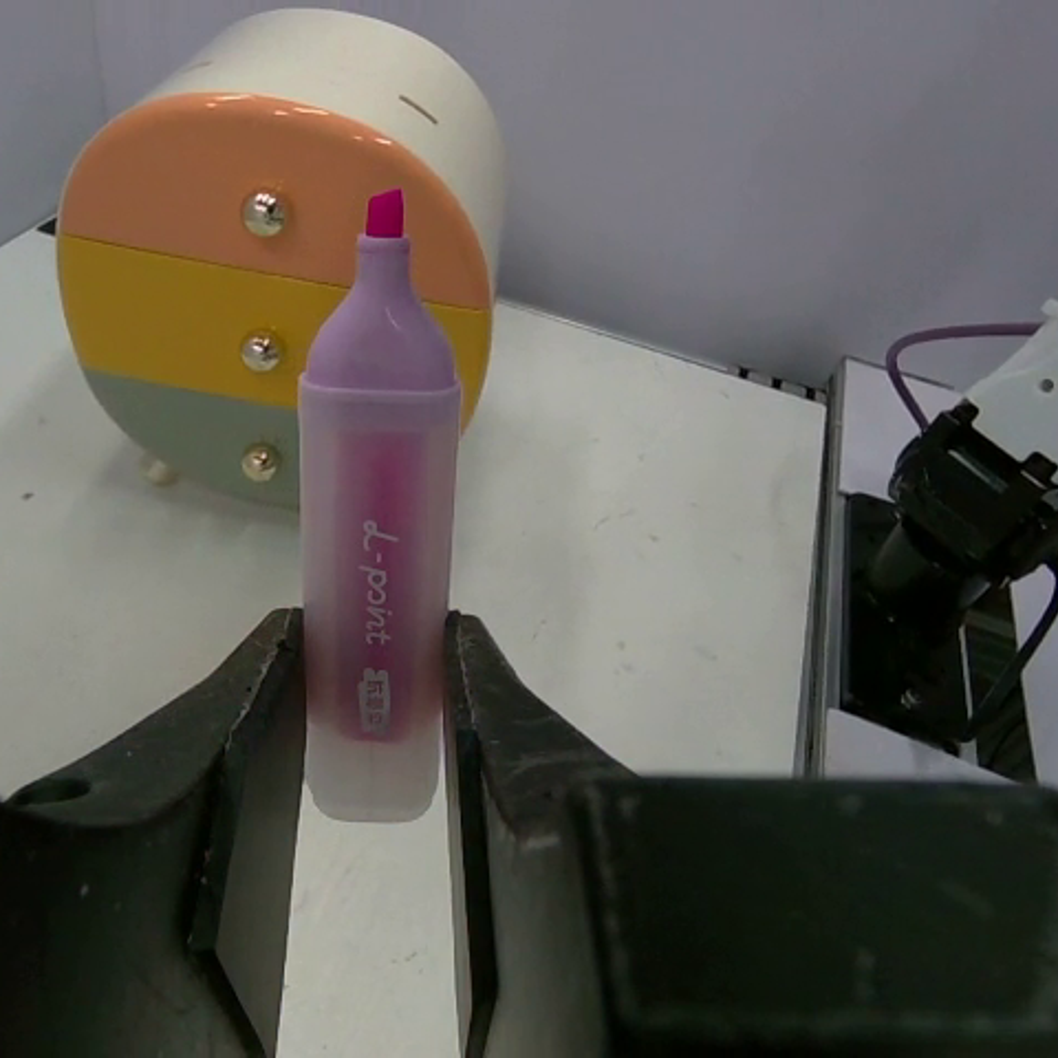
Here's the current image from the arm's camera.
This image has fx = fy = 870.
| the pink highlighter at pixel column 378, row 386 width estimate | 2.3 centimetres |
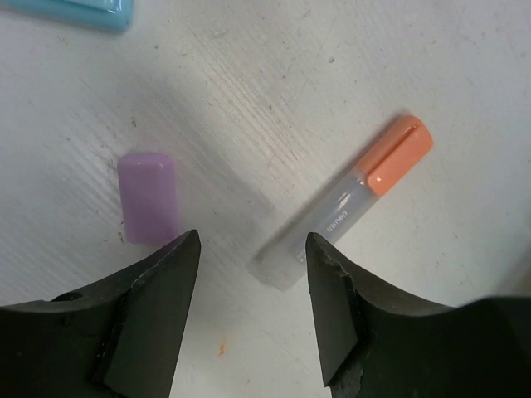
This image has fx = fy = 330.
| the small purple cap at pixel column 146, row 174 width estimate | 2.5 centimetres |
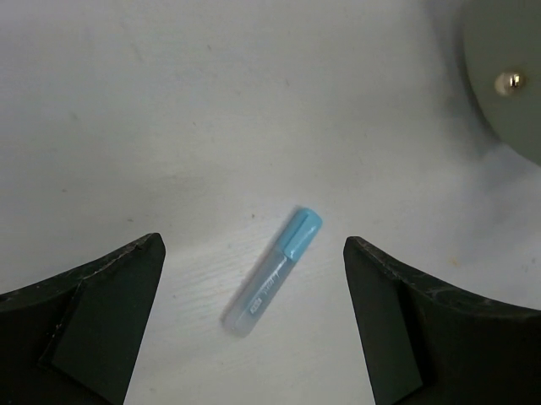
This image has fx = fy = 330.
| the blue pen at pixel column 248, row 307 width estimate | 2.3 centimetres |
